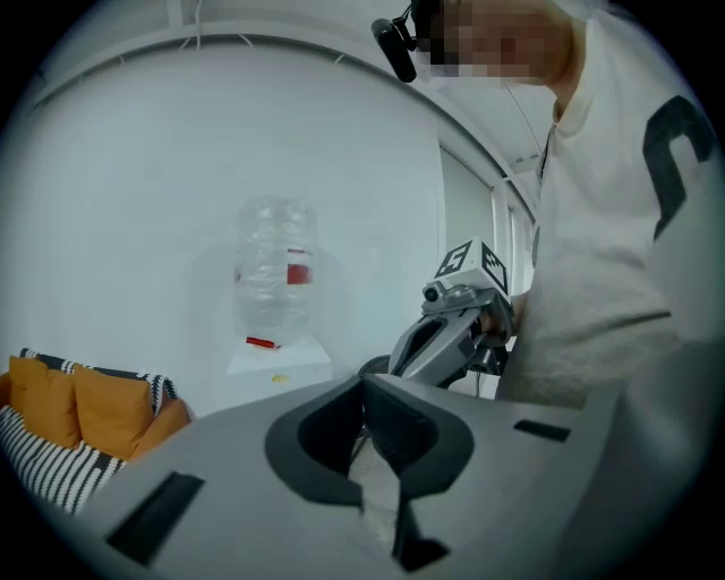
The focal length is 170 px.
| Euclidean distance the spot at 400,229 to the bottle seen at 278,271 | 80 centimeters |
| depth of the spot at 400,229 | 100 centimeters |
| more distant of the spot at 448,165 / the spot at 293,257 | the spot at 448,165 |
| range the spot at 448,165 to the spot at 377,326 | 190 centimeters |
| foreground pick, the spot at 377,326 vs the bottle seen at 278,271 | the bottle seen at 278,271 |
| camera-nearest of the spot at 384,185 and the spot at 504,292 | the spot at 504,292 |
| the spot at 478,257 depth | 15 centimeters |
